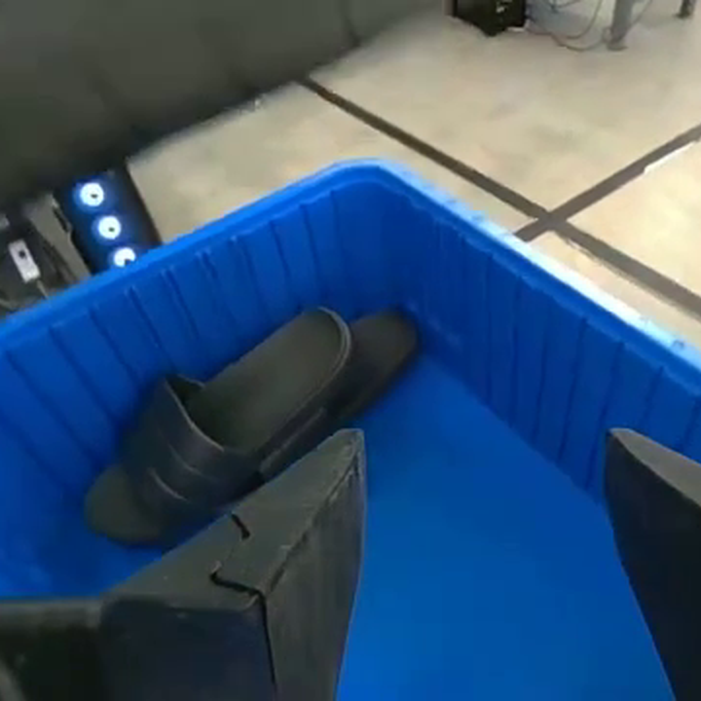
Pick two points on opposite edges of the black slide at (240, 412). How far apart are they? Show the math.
Physical size ≈ 33.4 cm
Edges: (87, 517), (390, 311)
Size in the image = √((390 - 87)² + (517 - 311)²) = 366 px
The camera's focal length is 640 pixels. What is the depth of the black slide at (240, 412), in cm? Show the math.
Depth = focal length · physical size / size in the image = 640 · 33.4 / 366 = 58.4 cm
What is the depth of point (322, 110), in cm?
297.2
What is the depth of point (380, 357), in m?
0.629
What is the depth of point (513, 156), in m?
2.568
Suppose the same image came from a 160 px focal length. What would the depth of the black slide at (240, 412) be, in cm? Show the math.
Depth = focal length · physical size / size in the image = 160 · 33.4 / 366 = 14.6 cm
